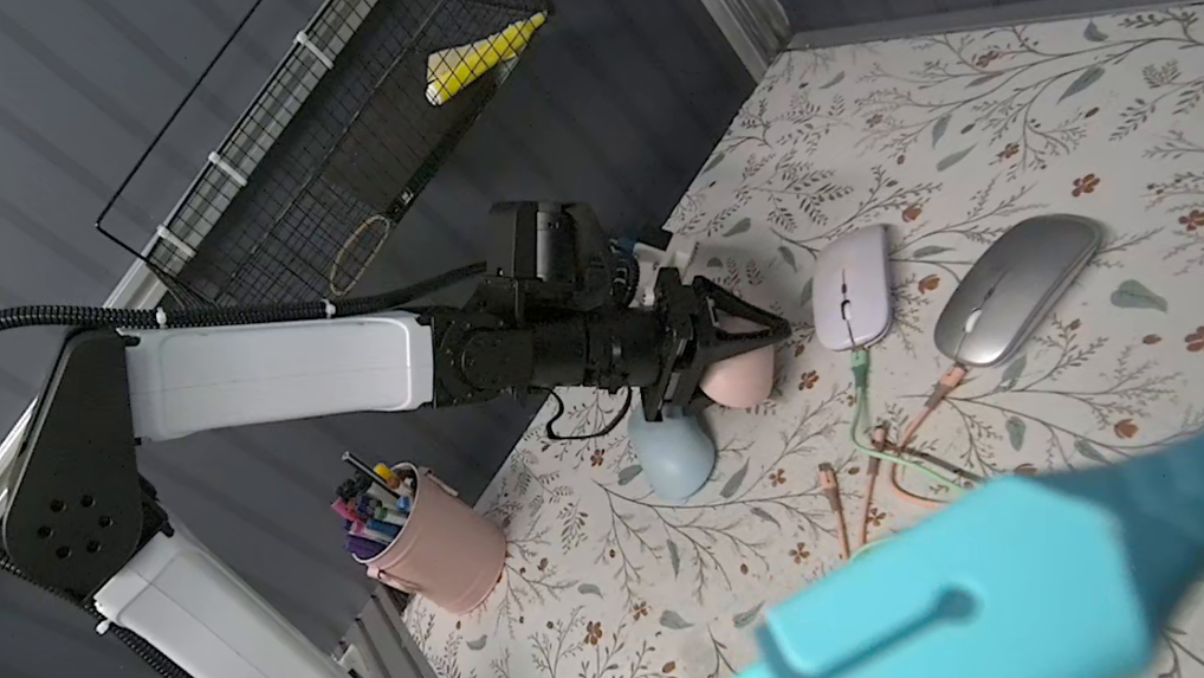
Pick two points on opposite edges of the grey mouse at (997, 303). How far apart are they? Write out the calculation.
Physical size ≈ 11.2 cm
Edges: (952, 359), (1068, 216)
Apparent size = √((1068 - 952)² + (359 - 216)²) = 184 px
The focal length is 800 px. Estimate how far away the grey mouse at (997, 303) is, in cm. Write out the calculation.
Depth = focal length · physical size / apparent size = 800 · 11.2 / 184 = 48.7 cm
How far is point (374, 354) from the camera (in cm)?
47.9
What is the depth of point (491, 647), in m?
0.715
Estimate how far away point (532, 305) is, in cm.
54.1
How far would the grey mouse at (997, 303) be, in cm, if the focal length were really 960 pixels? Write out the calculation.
Depth = focal length · physical size / apparent size = 960 · 11.2 / 184 = 58.4 cm
